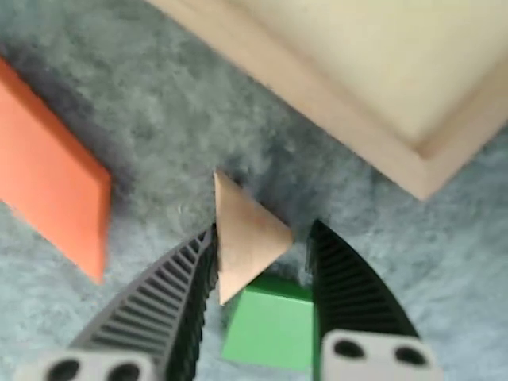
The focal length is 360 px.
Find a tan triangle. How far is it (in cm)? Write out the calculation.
Location: (255, 238)
Edges: (218, 237), (291, 234)
Apparent span = √((291 − 218)² + (237 − 234)²) = 73 px
True span ≈ 2.6 cm
Distance = focal length × true span / apparent span = 360 × 2.6 / 73 = 12.8 cm
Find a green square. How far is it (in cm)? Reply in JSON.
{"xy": [271, 321], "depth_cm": 13.5}
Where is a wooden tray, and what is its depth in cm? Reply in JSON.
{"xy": [402, 79], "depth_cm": 10.6}
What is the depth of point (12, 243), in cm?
11.8
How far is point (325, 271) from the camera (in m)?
0.101
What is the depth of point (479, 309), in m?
0.147
